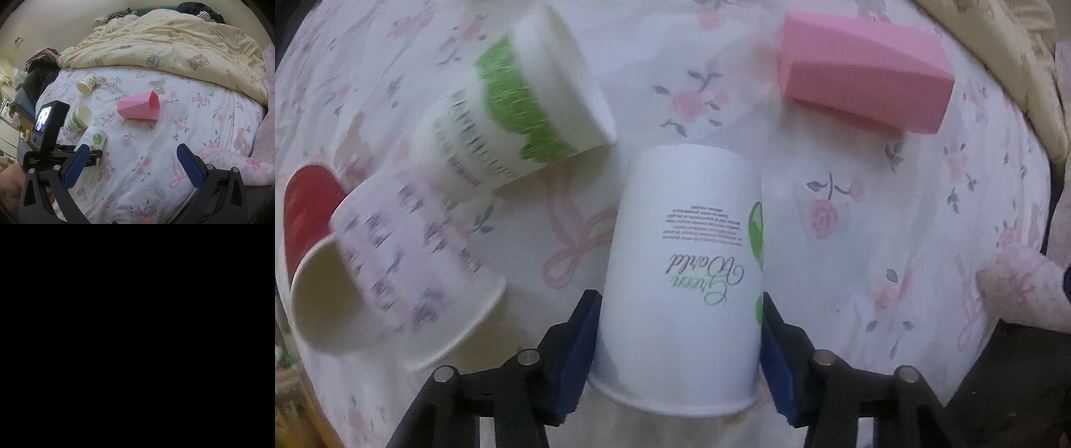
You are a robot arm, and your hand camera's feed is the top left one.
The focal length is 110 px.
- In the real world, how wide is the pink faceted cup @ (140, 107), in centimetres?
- 6.3 cm.
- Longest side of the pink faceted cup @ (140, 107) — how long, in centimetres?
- 11.0 cm.
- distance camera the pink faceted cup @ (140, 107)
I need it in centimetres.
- 23.5 cm.
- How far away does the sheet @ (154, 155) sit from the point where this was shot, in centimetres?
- 21.3 cm.
